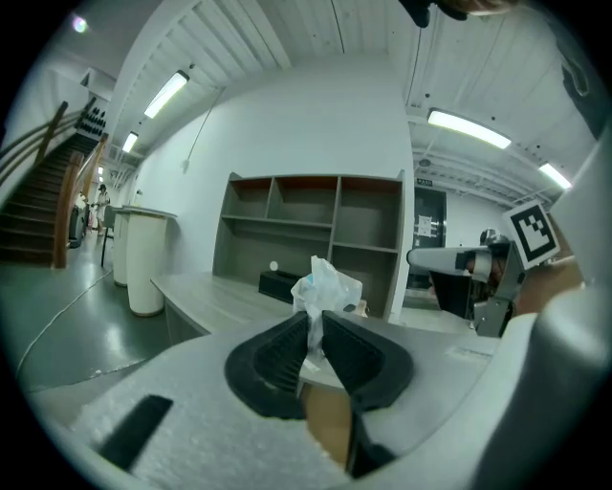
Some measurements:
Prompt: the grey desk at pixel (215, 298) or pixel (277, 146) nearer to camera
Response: The grey desk at pixel (215, 298) is closest.

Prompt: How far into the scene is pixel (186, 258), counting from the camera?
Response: Its depth is about 0.972m.

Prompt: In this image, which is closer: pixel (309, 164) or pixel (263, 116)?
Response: Pixel (309, 164) is closest.

